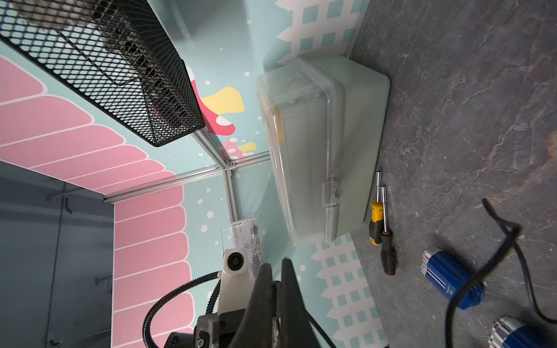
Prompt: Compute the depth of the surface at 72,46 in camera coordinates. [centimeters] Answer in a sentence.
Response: The range from the camera to the surface at 72,46 is 17.5 cm.

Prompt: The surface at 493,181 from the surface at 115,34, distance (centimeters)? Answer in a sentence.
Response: Taking depth into account, the surface at 493,181 and the surface at 115,34 are 40.8 cm apart.

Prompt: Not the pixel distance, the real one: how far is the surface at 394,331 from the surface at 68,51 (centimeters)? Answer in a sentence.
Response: The distance of the surface at 394,331 from the surface at 68,51 is about 83.2 cm.

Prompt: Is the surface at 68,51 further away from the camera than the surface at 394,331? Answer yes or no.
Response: No

